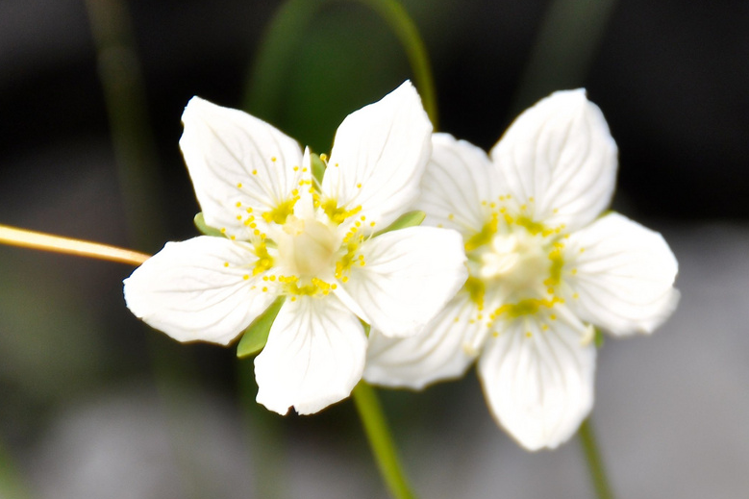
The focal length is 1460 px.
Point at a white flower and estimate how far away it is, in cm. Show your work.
Pixel: (534, 271)
Edges: (502, 424), (571, 92)
Apparent span = √((571 - 502)² + (424 - 92)²) = 339 px
Physical span ≈ 2.8 cm
Depth = focal length · physical span / apparent span = 1460 · 2.8 / 339 = 12.1 cm
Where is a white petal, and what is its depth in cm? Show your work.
Pixel: (197, 289)
Edges: (127, 291), (276, 294)
Apparent span = √((276 - 127)² + (294 - 291)²) = 149 px
Physical span ≈ 1.1 cm
Depth = focal length · physical span / apparent span = 1460 · 1.1 / 149 = 10.8 cm
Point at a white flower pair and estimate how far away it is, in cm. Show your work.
Pixel: (411, 281)
Edges: (130, 276), (674, 276)
Apparent span = 674 - 130 = 544 px
Physical span ≈ 4.4 cm
Depth = focal length · physical span / apparent span = 1460 · 4.4 / 544 = 11.8 cm
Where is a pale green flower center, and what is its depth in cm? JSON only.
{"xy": [514, 264], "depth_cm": 12.1}
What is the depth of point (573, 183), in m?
0.122
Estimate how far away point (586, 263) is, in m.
0.123
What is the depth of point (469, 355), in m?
0.121
